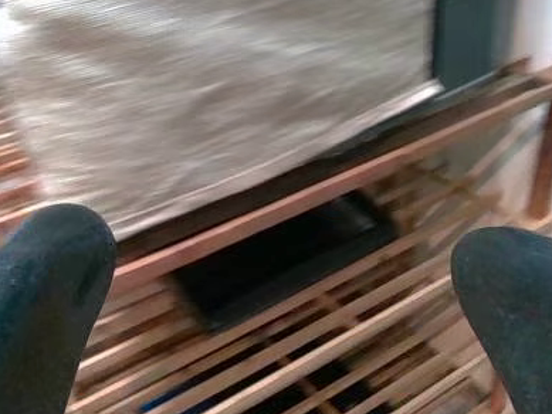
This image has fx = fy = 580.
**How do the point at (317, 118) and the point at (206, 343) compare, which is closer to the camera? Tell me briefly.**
The point at (317, 118) is in front.

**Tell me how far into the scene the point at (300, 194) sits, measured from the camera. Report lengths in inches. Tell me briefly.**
Close to 16.9 inches.

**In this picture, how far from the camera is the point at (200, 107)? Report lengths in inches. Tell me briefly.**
Somewhere near 13.9 inches.

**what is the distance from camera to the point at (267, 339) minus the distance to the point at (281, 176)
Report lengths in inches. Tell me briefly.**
Just about 6.5 inches.

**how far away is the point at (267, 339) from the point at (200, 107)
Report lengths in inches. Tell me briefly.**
Estimated: 12.6 inches.

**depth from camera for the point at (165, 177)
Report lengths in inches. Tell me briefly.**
Around 14.2 inches.

